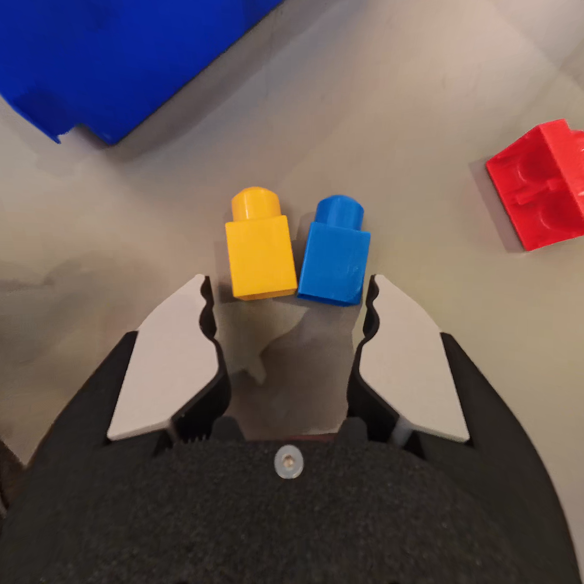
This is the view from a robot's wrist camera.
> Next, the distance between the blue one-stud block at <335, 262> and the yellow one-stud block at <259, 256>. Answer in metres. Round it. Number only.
0.04
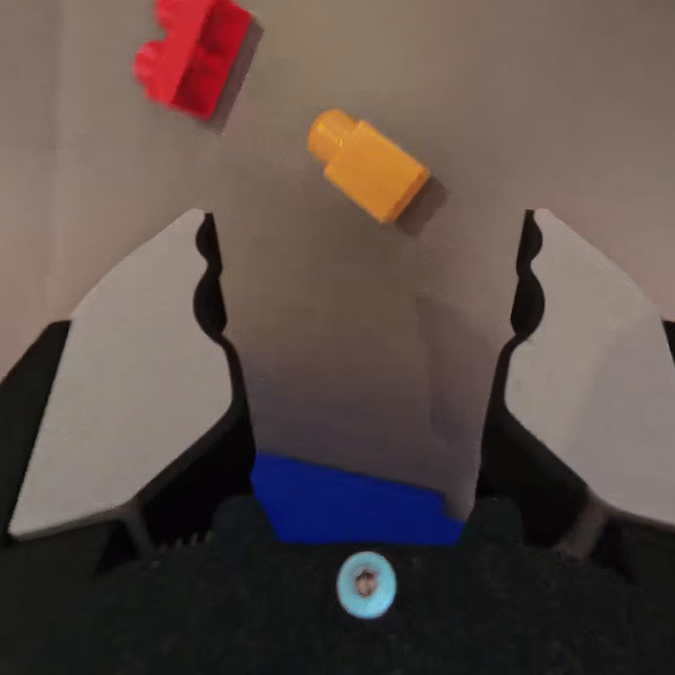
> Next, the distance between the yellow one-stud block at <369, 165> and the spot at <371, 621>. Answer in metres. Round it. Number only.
0.19
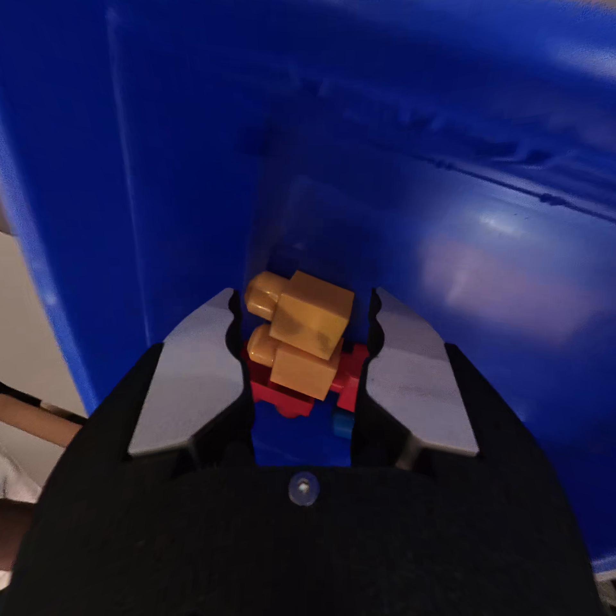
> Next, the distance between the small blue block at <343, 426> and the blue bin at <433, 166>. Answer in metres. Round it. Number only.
0.16
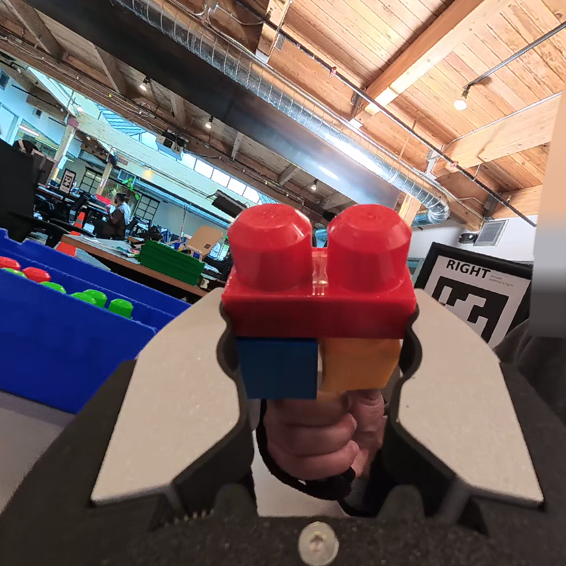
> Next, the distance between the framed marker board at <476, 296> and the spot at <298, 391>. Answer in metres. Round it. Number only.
0.66
